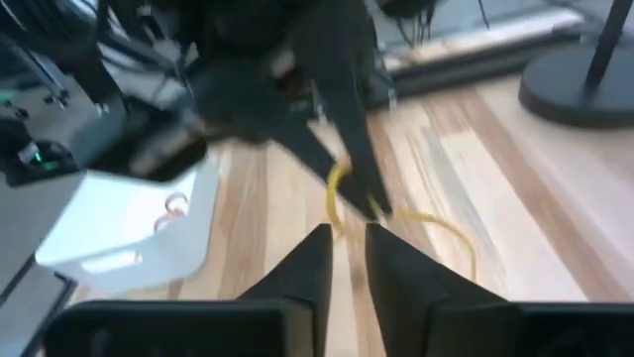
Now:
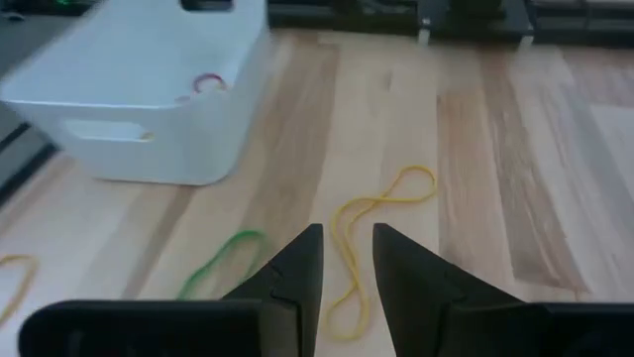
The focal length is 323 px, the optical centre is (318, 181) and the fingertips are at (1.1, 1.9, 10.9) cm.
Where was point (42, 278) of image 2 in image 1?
out of view
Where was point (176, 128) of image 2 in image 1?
[159, 247]
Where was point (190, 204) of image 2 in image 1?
[181, 291]
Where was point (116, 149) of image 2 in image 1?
[120, 272]
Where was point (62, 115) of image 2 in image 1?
[79, 261]
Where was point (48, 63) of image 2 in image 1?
[60, 229]
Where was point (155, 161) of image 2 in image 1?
[148, 271]
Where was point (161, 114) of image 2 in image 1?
[147, 242]
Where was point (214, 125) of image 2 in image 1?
[183, 236]
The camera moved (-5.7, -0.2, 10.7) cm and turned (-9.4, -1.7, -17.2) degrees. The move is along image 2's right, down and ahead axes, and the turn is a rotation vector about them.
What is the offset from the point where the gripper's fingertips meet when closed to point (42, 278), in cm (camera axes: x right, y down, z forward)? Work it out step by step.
Same point in image 1: out of view, so can't triangulate
Estimated depth ≈ 20.5 cm
Right of the camera ≈ -17.8 cm
Down from the camera ≈ 6.2 cm
From the fingertips = (right, down, depth) - fingertips = (-17.8, 6.2, 20.5) - (1.1, 1.9, 10.9) = (-18.9, 4.3, 9.6) cm
Between the fingers? no
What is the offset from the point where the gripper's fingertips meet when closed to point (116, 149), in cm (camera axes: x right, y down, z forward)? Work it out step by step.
Same point in image 1: (120, 272)
Lens distortion: small, but the parallax is too slight for a reliable depth
Estimated depth ≈ 21.5 cm
Right of the camera ≈ -13.6 cm
Down from the camera ≈ -2.2 cm
From the fingertips = (right, down, depth) - fingertips = (-13.6, -2.2, 21.5) - (1.1, 1.9, 10.9) = (-14.7, -4.1, 10.6) cm
Between the fingers? no
